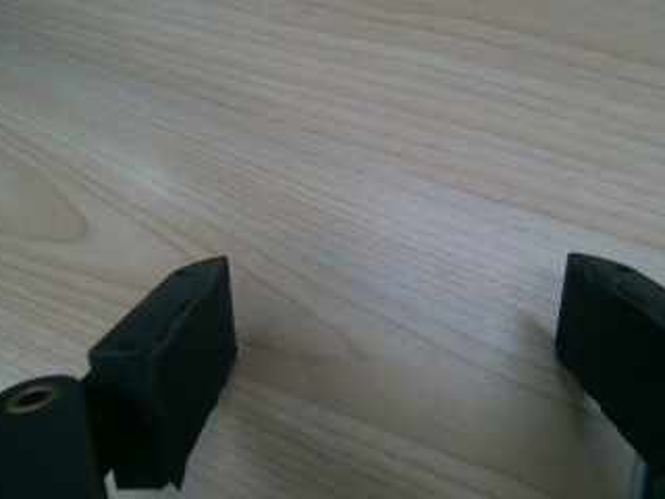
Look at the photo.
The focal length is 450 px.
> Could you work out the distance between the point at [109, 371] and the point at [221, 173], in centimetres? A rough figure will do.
9 cm
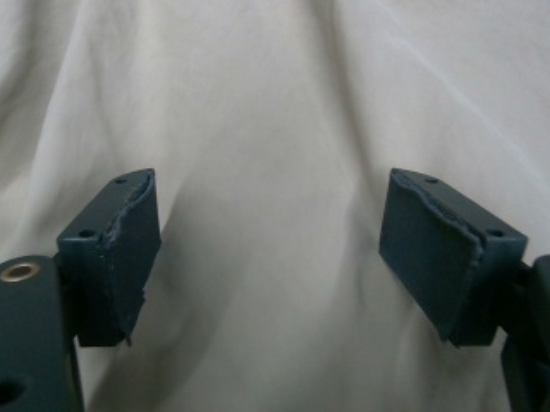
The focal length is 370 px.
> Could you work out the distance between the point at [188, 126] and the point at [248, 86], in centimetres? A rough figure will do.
3 cm
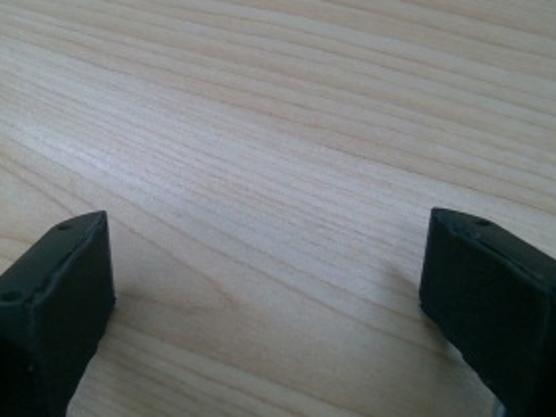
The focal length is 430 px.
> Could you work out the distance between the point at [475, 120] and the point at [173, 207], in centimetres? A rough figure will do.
10 cm
